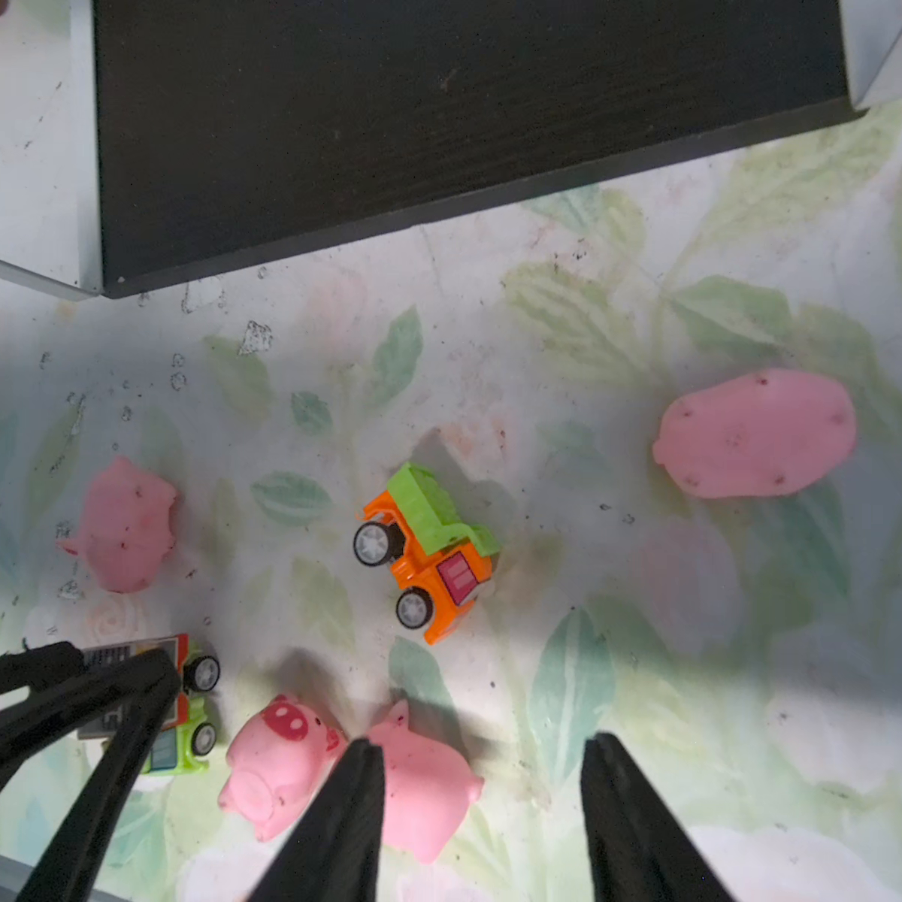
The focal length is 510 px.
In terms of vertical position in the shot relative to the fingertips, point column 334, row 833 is further down.
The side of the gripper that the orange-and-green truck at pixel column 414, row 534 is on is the left.
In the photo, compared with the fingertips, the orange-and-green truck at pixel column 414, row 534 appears higher.
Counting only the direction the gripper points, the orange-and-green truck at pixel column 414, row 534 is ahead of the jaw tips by 0.070 m.
